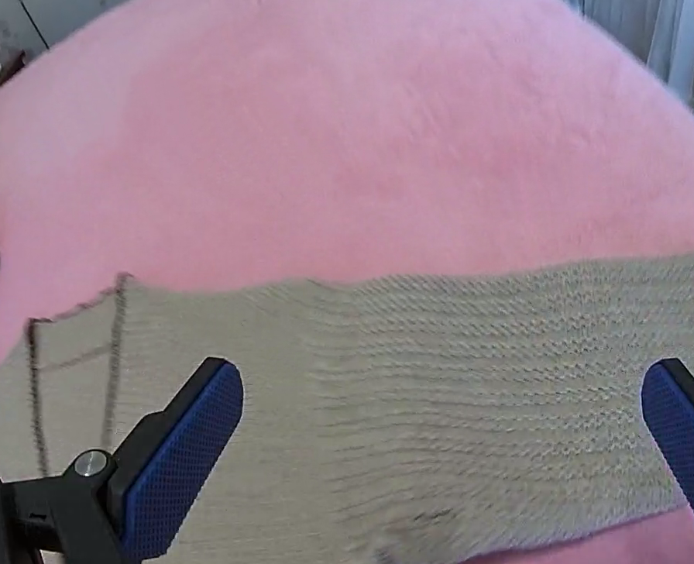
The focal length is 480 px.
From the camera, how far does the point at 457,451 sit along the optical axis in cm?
23.6

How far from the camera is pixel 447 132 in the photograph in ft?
1.227

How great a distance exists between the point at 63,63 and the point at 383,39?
3.118 feet

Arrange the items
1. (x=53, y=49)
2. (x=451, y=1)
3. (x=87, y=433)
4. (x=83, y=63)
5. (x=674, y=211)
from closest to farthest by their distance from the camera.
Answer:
(x=674, y=211)
(x=87, y=433)
(x=451, y=1)
(x=83, y=63)
(x=53, y=49)

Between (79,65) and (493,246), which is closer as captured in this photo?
(493,246)

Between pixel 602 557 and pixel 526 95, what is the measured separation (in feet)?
1.165

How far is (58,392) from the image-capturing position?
0.377 metres

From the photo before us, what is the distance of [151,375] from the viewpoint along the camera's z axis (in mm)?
346

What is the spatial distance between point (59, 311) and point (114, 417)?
0.554 ft

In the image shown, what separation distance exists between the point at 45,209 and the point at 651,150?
714 mm

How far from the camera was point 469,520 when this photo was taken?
0.713 feet

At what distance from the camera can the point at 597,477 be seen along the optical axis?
0.207 meters

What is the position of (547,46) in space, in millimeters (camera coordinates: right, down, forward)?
(189, -228, 391)

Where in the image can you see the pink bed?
(324, 106)

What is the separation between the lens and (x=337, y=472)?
25.8 cm

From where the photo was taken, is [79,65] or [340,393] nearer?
[340,393]

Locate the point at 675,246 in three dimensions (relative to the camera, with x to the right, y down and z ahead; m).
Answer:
(0.214, -0.019, 0.259)

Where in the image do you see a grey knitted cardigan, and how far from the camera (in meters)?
(440, 385), 0.263 meters

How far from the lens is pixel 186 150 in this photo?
49.9 centimetres
